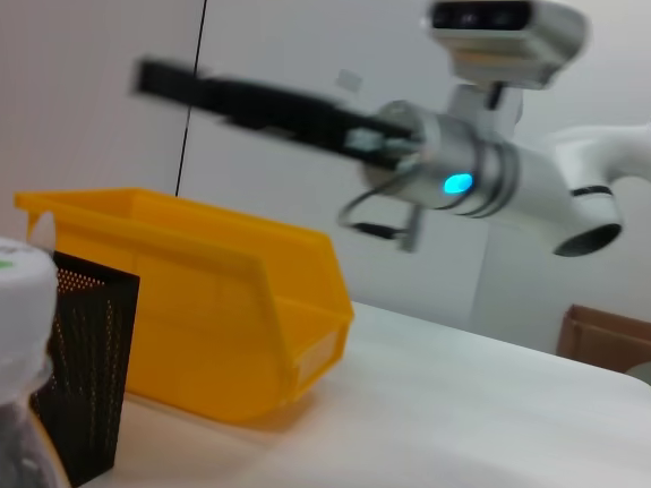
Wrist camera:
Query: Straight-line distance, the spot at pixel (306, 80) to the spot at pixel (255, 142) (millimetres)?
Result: I'd say 100 mm.
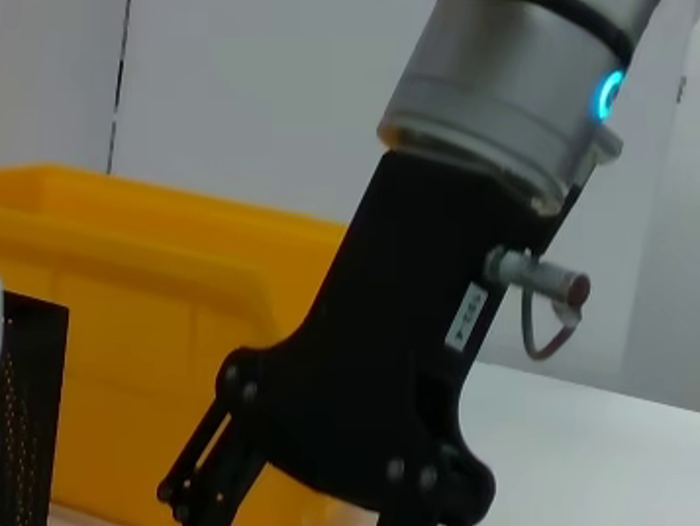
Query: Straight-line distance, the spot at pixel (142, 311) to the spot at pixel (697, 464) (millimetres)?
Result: I'd say 378 mm.
